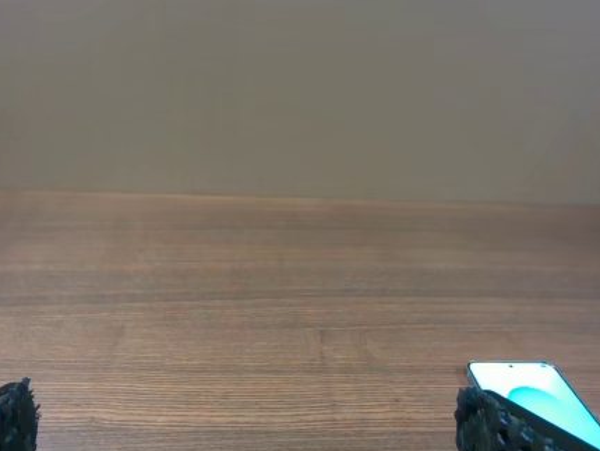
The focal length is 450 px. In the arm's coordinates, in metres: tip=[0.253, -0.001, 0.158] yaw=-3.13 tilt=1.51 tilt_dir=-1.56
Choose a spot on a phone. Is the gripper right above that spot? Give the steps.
Phone: at (526, 381)
Spot straight below the gripper: below the picture
Error right in the picture: about 0.207 m
Error up in the picture: about 0.177 m
Picture right, in the arm's axes = (cos(yaw), sin(yaw)) = (cos(-3.13), sin(-3.13)) = (-1.000, -0.012)
Picture up, in the arm's axes = (-sin(yaw), cos(yaw)) = (0.012, -1.000)
Move = error right * picture right + error up * picture up = 0.207 * (-1.000, -0.012) + 0.177 * (0.012, -1.000) = (-0.205, -0.179) m
New position = tip + move = (0.253, -0.001) + (-0.205, -0.179) = (0.048, -0.180) m
Distance to move = sqrt((-0.205)^2 + (-0.179)^2) = 0.272 m
Lined up (within 0.02 m)? 0.272 >= 0.02, so no
